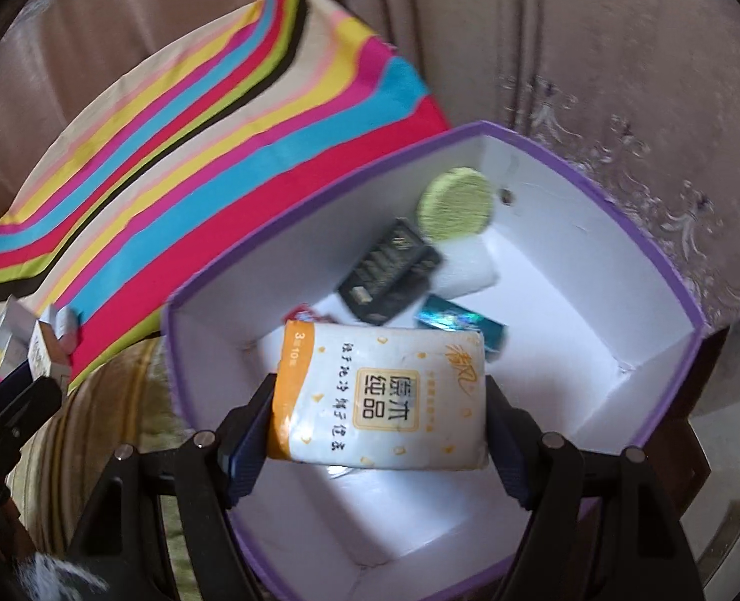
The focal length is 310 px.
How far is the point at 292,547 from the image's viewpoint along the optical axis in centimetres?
14.3

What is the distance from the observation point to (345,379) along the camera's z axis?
96 millimetres

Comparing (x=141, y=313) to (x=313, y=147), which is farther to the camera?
(x=313, y=147)

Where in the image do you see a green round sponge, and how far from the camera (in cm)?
(456,202), 25.5 cm

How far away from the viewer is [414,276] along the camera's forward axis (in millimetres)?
245

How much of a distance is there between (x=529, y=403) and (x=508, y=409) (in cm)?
16.9

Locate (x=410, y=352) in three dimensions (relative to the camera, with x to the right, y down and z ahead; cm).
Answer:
(1.3, 1.7, 10.0)

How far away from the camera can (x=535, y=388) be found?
0.223 meters

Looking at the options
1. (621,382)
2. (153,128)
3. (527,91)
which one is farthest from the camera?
(527,91)

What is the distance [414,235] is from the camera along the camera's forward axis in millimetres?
232

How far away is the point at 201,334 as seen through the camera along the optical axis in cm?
22.0

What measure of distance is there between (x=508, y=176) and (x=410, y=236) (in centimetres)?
11.2

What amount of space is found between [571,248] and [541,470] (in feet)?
0.725

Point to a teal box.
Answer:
[464,327]

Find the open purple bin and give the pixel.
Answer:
(676, 280)

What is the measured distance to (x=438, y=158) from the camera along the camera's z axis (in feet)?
0.748

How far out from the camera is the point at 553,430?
204 millimetres

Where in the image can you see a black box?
(389, 272)

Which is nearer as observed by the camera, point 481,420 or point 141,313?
point 481,420

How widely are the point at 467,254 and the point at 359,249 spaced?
3.74 inches

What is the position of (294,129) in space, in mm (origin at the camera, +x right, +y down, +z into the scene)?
(-80, -177, 277)
